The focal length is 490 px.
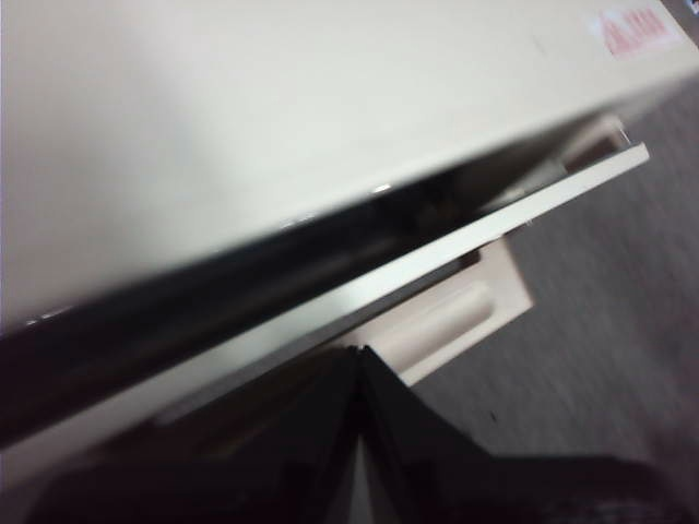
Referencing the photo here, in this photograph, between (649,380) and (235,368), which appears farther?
(649,380)

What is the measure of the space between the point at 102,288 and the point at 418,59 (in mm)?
111

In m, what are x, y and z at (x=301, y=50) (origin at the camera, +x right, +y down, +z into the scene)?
(-0.016, -0.061, 0.142)

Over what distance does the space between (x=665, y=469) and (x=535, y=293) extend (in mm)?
162

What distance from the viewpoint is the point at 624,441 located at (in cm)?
37.0

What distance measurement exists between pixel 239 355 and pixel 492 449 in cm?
26.5

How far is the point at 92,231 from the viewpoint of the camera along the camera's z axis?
0.11 meters

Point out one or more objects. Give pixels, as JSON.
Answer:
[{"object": "handle", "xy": [465, 317]}]

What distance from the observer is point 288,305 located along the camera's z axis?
131 millimetres

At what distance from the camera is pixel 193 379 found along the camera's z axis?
117mm

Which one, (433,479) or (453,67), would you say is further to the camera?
(453,67)

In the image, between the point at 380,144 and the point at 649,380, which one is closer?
the point at 380,144

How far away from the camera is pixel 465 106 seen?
0.504 feet

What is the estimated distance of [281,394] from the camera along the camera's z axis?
0.570 ft

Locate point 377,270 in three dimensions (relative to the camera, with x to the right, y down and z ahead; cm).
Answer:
(0.6, 0.2, 14.1)

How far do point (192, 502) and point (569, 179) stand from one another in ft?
0.53

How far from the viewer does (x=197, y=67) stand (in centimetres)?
13.0

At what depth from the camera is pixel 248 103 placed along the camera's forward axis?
13.1cm
